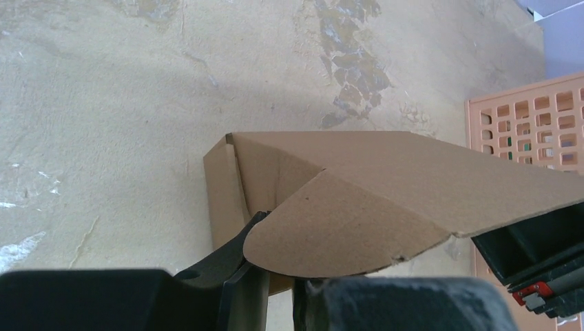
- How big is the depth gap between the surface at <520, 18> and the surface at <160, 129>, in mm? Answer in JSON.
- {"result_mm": 362}
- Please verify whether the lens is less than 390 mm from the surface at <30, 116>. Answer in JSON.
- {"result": true}
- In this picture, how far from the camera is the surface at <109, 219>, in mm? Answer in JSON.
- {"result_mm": 181}
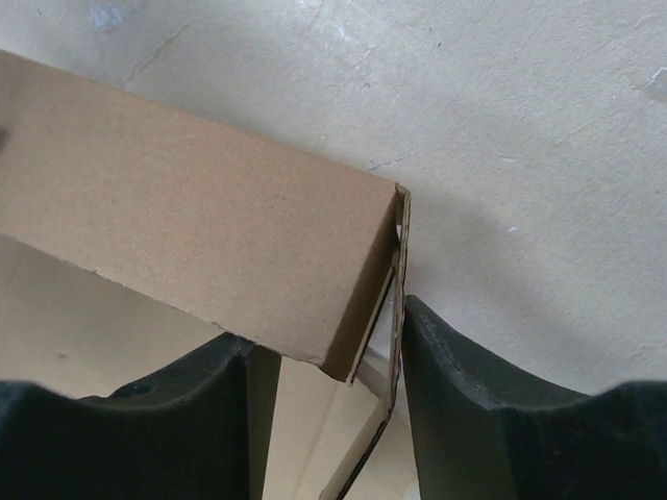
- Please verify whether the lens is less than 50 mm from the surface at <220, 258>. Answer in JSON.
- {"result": false}
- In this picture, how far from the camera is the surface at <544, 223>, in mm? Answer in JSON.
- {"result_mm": 177}
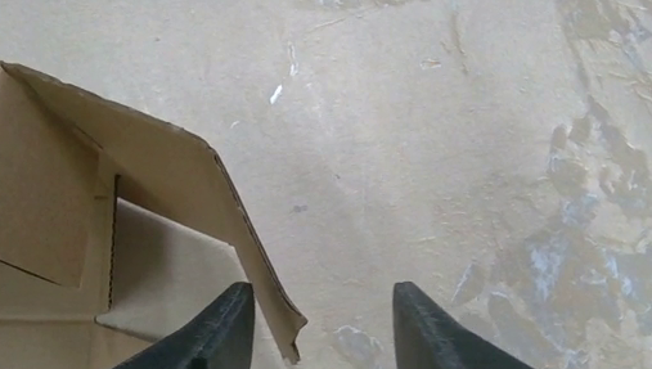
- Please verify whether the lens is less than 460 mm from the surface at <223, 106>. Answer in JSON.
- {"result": true}
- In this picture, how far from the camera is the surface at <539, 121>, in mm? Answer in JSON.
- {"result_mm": 261}
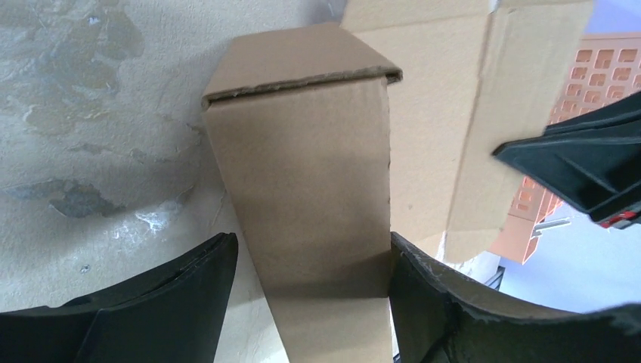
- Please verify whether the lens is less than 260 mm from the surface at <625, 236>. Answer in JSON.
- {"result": false}
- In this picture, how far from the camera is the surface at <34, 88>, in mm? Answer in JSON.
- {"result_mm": 120}
